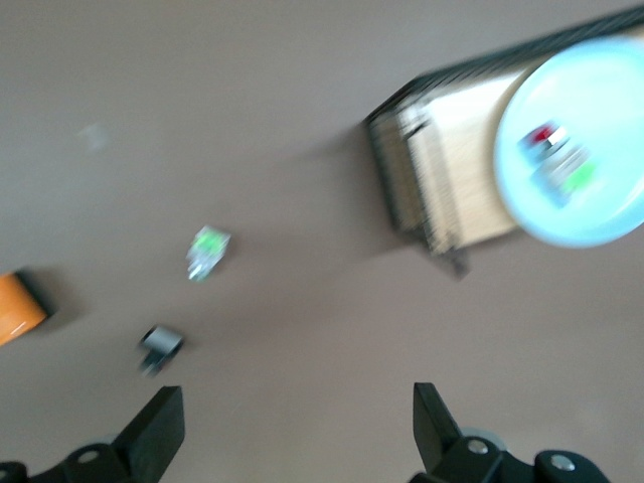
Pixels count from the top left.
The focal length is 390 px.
- the tray seen at 453,172 range from camera: 0.38 m
- forward gripper travel left to the plate seen at 604,213: 0.23 m
- lateral correction for the tray seen at 453,172: right
- the plate seen at 604,213 offset left or right of the jaws: 0.29 m right
- fingertip move to the red button seen at 545,137: 0.21 m right; 0.14 m up; 0.20 m forward
- up-down alignment to the tray seen at 453,172, tool frame: 0.11 m up
